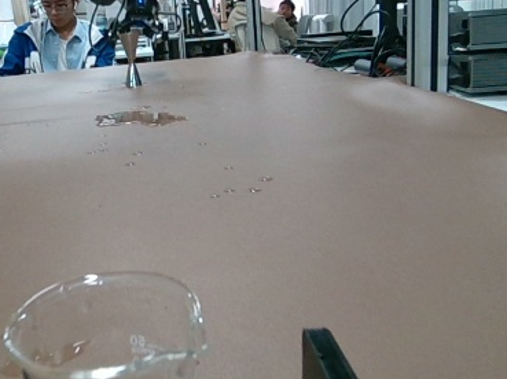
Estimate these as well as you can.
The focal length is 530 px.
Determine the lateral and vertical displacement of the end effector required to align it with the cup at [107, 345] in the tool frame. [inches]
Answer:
left: 0.8 inches, then down: 1.2 inches
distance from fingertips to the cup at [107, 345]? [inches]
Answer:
2.4 inches
